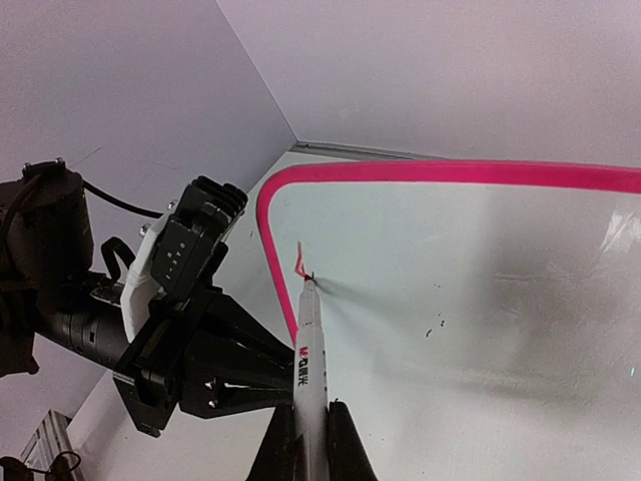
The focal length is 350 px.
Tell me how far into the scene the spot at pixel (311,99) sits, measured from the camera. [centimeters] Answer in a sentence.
The distance between the lens and the spot at pixel (311,99) is 60 centimeters.

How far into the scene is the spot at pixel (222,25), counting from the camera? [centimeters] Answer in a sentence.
The spot at pixel (222,25) is at a depth of 54 centimeters.

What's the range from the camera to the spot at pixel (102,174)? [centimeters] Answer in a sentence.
The picture puts the spot at pixel (102,174) at a depth of 47 centimeters.

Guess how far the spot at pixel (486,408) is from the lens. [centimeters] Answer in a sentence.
The picture puts the spot at pixel (486,408) at a depth of 13 centimeters.

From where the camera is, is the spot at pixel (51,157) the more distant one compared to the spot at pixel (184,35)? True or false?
false

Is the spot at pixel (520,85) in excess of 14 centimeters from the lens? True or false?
true

